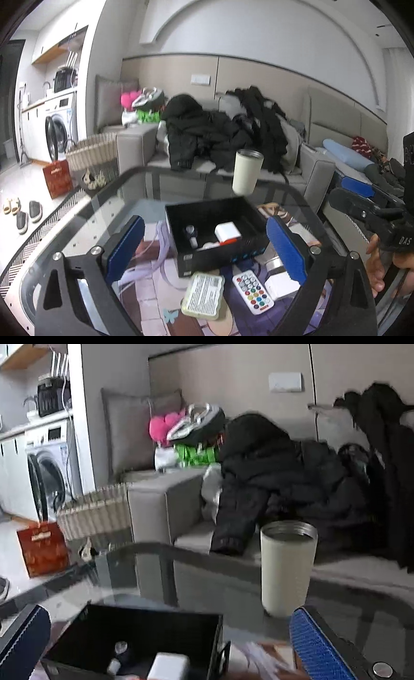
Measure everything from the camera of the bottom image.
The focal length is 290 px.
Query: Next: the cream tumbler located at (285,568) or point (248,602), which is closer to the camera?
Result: the cream tumbler located at (285,568)
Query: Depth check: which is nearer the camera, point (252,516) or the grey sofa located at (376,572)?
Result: the grey sofa located at (376,572)
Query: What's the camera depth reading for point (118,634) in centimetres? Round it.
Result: 34 centimeters
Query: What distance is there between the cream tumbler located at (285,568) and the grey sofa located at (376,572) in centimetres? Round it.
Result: 46 centimeters
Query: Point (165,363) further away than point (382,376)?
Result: yes
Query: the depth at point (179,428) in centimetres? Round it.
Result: 141 centimeters
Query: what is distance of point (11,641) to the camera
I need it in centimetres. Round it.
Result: 7 centimeters
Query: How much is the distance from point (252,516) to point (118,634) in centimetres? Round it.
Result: 62 centimeters
